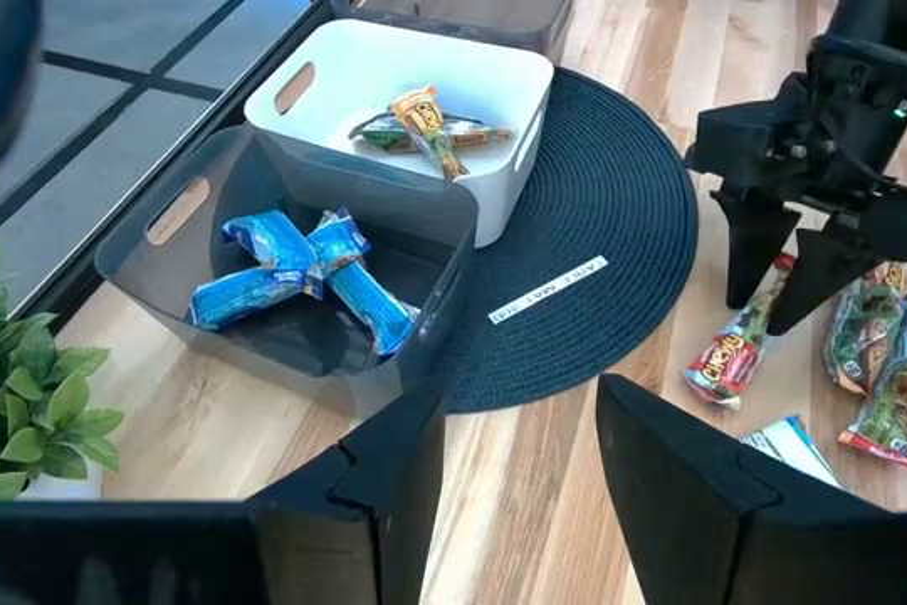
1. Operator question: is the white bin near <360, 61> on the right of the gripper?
no
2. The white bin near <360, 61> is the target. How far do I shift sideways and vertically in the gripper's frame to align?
11 cm left, 9 cm up
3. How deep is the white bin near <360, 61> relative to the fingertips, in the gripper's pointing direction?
approx. 40 cm
